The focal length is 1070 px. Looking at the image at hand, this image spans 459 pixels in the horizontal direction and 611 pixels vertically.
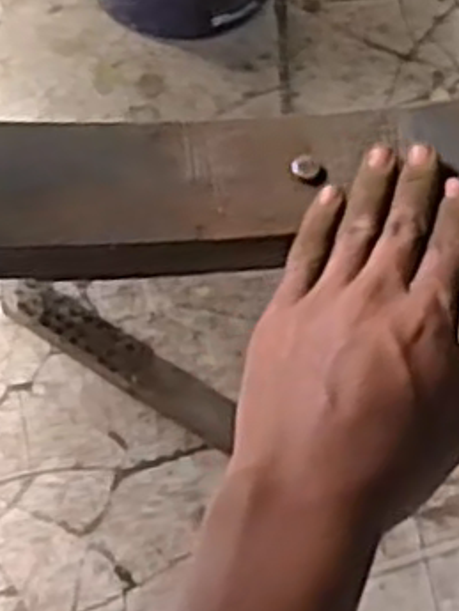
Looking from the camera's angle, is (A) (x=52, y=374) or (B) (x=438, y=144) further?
(A) (x=52, y=374)

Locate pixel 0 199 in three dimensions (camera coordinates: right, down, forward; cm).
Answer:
(-10.0, -4.7, 47.9)

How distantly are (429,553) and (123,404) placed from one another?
0.708 ft

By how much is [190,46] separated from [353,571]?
0.524 metres

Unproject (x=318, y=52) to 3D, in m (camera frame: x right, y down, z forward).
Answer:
(0.067, -0.194, 0.809)

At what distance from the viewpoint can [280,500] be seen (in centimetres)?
36.5

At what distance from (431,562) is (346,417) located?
0.315m

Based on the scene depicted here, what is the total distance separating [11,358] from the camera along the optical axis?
28.51 inches

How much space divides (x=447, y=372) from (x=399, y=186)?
9.7 cm

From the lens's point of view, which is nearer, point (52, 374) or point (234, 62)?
point (52, 374)

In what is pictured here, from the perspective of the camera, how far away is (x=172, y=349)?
72.4cm

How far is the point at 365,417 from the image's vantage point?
390 mm

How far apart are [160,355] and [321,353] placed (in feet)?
1.046

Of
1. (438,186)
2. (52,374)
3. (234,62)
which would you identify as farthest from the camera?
(234,62)

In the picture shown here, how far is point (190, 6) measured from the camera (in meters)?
0.770

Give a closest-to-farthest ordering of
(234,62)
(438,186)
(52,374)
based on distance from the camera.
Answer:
(438,186) → (52,374) → (234,62)

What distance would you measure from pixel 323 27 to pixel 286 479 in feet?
1.723

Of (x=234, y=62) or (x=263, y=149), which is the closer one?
(x=263, y=149)

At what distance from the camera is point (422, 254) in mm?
445

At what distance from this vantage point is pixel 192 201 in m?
0.489

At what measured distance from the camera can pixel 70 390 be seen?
717mm

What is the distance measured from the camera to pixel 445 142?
49.4 cm

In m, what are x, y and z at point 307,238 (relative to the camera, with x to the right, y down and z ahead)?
(0.034, -0.029, 0.464)
